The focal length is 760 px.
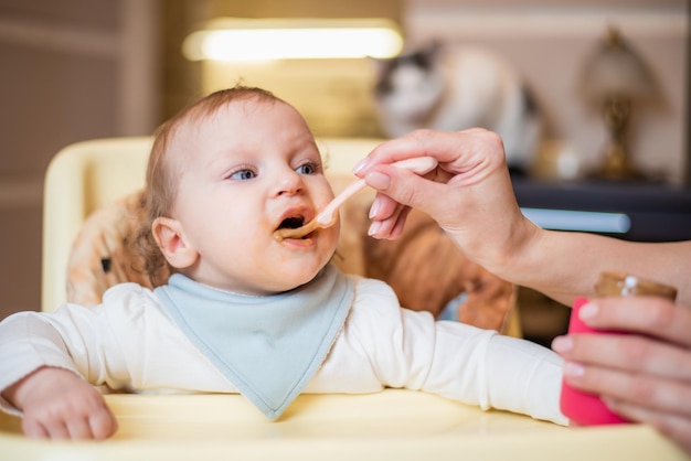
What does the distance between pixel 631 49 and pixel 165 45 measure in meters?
2.21

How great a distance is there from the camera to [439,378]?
87 cm

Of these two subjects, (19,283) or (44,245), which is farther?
(19,283)

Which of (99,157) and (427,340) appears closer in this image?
(427,340)

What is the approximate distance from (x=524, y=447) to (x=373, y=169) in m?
0.37

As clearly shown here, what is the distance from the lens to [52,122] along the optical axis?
2.81 m

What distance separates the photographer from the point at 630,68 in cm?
277

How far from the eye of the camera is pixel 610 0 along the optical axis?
3.04 m

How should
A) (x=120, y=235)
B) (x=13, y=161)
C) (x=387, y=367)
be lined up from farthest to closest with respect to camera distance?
1. (x=13, y=161)
2. (x=120, y=235)
3. (x=387, y=367)

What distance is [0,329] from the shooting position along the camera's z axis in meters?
0.80

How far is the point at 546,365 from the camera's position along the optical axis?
82 centimetres

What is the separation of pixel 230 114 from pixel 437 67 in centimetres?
189

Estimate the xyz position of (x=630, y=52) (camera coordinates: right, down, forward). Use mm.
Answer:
(1050, -656, 2811)

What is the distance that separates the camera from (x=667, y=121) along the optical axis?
3.06 metres

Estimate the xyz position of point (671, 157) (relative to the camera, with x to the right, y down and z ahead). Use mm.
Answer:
(1317, -296, 3084)

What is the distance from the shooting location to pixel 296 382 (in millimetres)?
833

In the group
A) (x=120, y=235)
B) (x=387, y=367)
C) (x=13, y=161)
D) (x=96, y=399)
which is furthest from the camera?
(x=13, y=161)

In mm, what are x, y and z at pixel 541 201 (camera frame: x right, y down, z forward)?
(607, -91, 2365)

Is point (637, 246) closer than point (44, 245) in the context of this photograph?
Yes

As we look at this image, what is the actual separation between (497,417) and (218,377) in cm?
31

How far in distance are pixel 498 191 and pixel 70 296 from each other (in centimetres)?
62

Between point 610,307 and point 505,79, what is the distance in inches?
89.5

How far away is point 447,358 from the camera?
34.8 inches
